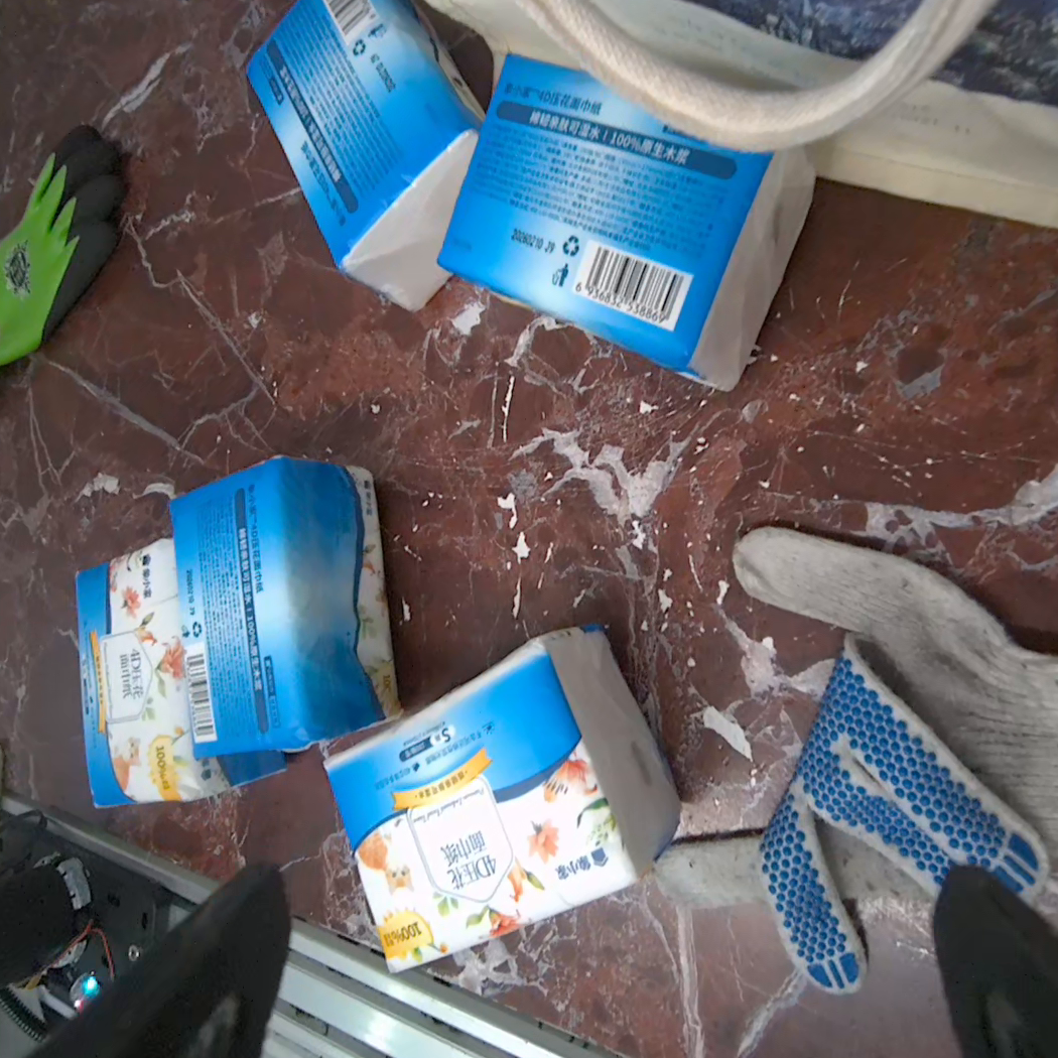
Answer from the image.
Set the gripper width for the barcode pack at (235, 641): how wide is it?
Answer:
183 millimetres
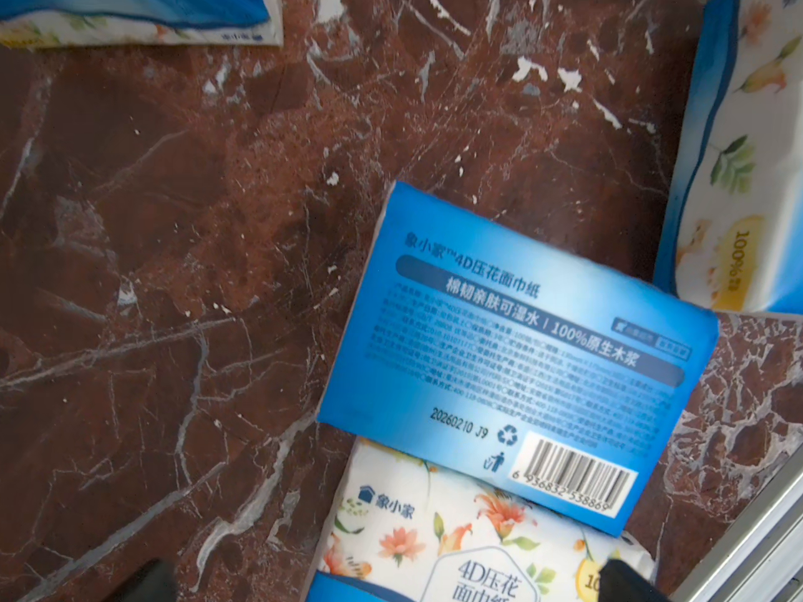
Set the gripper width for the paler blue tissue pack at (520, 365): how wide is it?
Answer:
84 millimetres
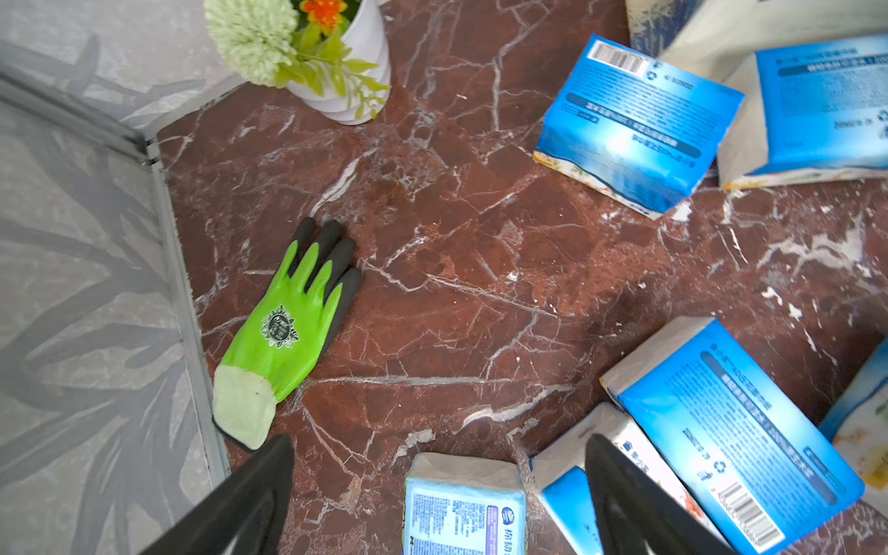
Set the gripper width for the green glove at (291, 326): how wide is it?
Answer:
93 millimetres
